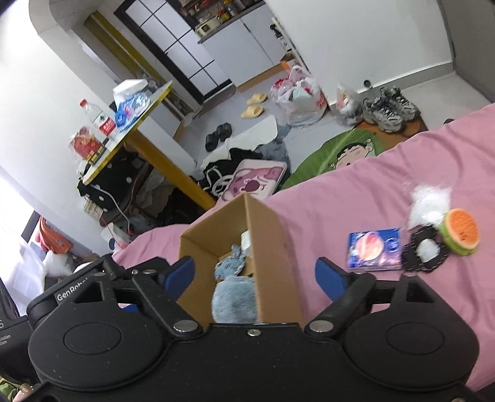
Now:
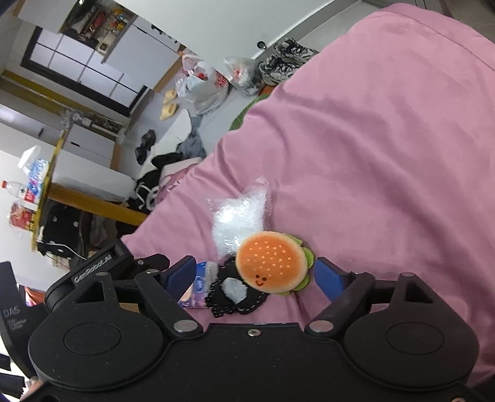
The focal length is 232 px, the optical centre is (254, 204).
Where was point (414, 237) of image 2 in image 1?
out of view
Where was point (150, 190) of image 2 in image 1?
[221, 177]
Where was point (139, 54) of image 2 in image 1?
[237, 49]
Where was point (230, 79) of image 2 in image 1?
[333, 103]
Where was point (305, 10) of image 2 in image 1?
[411, 67]
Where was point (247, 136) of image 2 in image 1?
[429, 149]
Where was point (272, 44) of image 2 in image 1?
[376, 85]
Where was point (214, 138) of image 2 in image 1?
[301, 151]
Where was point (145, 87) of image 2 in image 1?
[229, 82]
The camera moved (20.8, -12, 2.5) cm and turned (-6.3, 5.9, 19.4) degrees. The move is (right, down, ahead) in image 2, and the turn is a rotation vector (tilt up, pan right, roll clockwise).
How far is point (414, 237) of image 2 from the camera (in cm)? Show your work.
Match in image 1: out of view, so can't triangulate
Depth by eye ≈ 12.7 cm
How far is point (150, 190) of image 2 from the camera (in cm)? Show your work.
Match in image 1: (221, 177)
Lens distortion: too large to triangulate
Depth by eye ≈ 118.9 cm
